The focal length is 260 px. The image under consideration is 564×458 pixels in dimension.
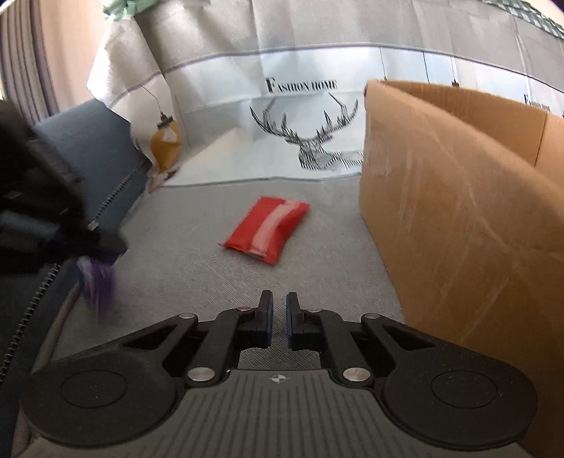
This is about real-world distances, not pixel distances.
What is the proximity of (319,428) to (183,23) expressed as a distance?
0.538 m

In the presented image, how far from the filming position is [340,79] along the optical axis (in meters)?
0.401

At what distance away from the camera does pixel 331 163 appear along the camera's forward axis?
344mm

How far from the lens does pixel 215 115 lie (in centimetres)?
40.9

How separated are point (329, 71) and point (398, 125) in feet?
1.116

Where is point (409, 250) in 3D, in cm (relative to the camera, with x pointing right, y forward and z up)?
(8.1, 15.0, -0.9)

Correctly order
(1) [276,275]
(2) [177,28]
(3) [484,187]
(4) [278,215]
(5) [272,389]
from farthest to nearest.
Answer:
1. (2) [177,28]
2. (4) [278,215]
3. (1) [276,275]
4. (3) [484,187]
5. (5) [272,389]

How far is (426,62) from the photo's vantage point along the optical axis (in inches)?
14.50

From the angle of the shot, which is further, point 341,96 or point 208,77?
point 341,96

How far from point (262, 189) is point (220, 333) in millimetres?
239

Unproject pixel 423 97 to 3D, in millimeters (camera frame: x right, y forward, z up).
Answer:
(131, 190, 127)

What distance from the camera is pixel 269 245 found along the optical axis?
21.9 cm

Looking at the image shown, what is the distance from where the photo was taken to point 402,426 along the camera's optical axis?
0.038 m

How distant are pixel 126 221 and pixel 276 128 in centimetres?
28.9

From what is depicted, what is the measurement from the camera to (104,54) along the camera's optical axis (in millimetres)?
295

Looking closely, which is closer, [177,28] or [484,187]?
[484,187]

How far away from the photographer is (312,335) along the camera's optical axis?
86 millimetres

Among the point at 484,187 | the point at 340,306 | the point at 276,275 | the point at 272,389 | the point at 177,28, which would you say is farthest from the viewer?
the point at 177,28

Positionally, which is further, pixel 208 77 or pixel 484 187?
pixel 208 77

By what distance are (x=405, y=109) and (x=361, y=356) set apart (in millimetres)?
132

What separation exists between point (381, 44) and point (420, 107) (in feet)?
1.306

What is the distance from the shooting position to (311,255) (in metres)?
0.219

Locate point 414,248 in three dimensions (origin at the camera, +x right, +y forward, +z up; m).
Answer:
(0.081, 0.144, -0.007)
